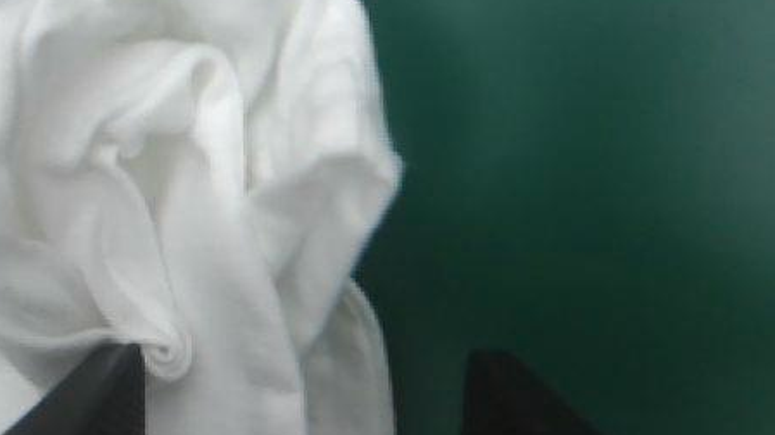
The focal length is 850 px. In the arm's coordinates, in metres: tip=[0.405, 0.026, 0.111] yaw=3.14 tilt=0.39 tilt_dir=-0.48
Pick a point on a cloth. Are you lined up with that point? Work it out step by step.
Cloth: pixel (119, 137)
Where the gripper would land: (302, 408)
Offset right in the image ≈ -0.025 m
Offset up in the image ≈ 0.039 m
Image right, in the arm's axes = (cos(yaw), sin(yaw)) = (cos(3.14), sin(3.14)) = (-1.000, 0.002)
Image up, in the arm's axes = (-sin(yaw), cos(yaw)) = (-0.002, -1.000)
Move = offset right × image right + offset up × image up = -0.025 × (-1.000, 0.002) + 0.039 × (-0.002, -1.000) = (0.025, -0.039) m
New position = tip + move = (0.405, 0.026) + (0.025, -0.039) = (0.430, -0.013) m
Distance to move = √(0.025² + (-0.039)²) = 0.046 m
Lined up (within 0.02 m)? 0.046 ≥ 0.02, so no
